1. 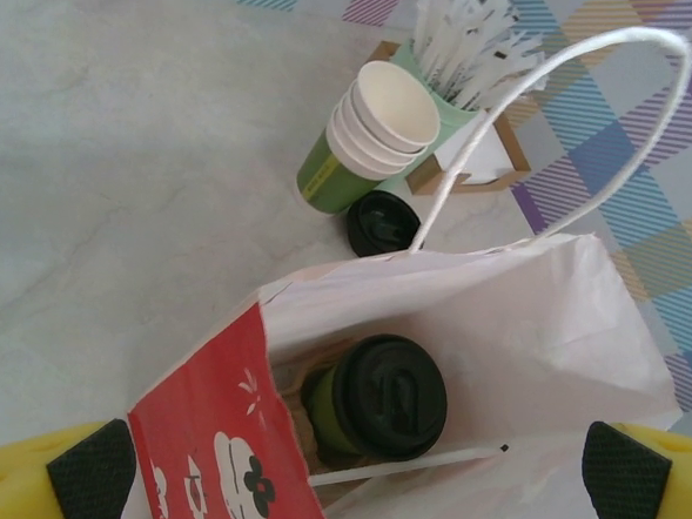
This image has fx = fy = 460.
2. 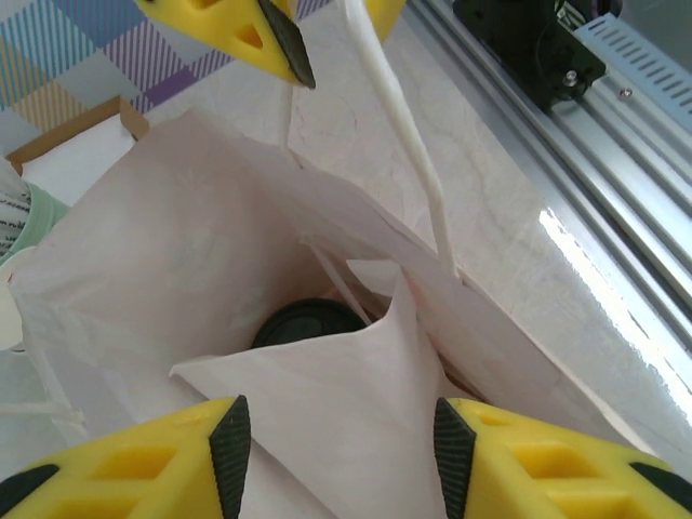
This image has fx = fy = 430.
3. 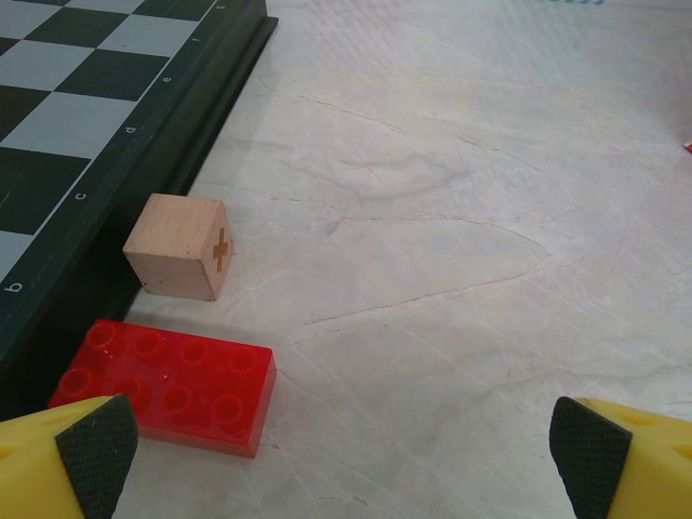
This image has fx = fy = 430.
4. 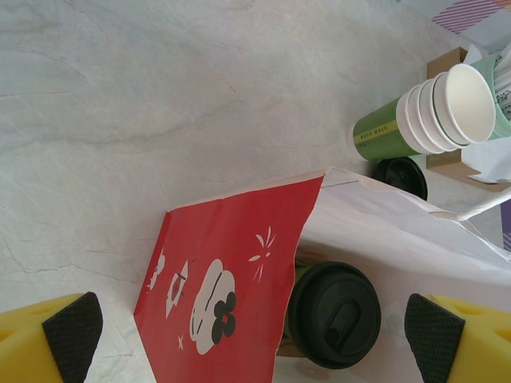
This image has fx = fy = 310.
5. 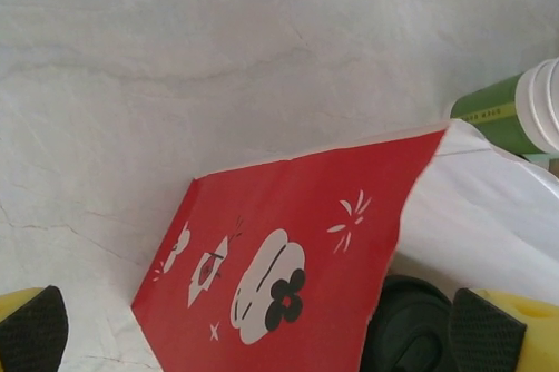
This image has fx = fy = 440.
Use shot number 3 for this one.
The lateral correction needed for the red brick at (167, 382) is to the left.
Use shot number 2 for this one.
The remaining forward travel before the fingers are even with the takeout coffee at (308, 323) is 160 millimetres.
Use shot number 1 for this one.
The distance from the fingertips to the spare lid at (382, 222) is 446 millimetres.
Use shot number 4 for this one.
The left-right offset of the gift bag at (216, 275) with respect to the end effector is 17 millimetres to the left.
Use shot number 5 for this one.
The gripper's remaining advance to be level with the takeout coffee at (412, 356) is 111 millimetres.
